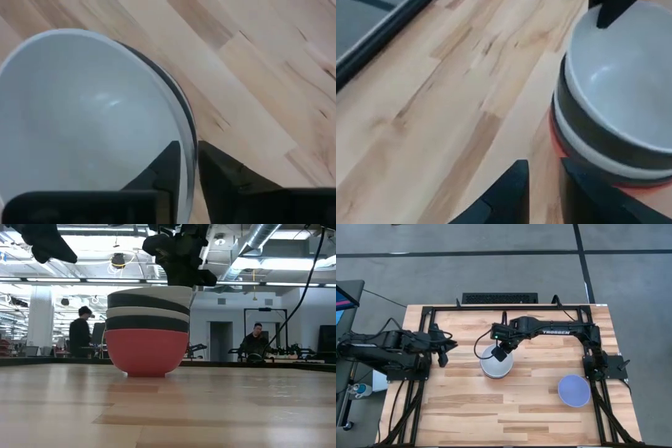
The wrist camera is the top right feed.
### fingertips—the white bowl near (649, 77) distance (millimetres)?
242

